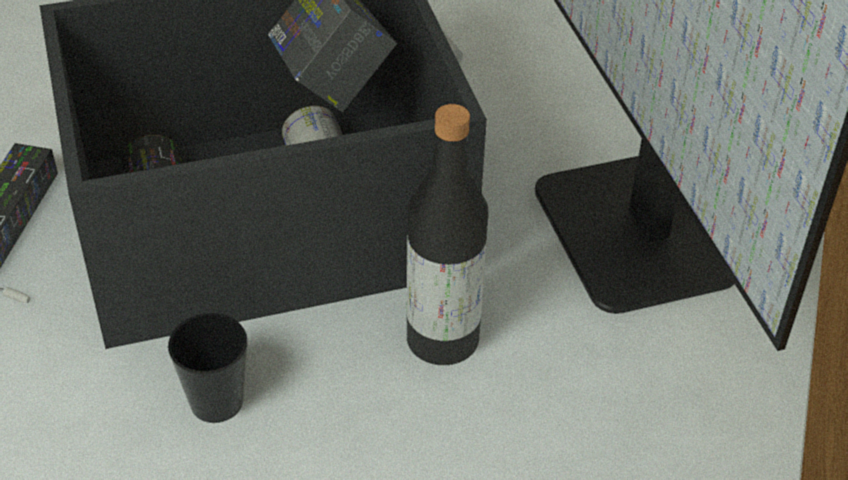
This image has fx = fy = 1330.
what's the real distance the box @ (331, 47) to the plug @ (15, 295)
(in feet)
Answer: 1.4
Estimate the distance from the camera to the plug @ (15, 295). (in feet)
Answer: 4.6
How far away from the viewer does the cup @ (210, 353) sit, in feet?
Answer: 4.3
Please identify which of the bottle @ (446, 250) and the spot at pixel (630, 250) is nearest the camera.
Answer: bottle @ (446, 250)
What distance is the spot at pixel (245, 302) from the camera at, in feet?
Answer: 4.5
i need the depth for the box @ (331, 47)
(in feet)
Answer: 4.4
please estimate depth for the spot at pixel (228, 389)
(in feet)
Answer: 4.1
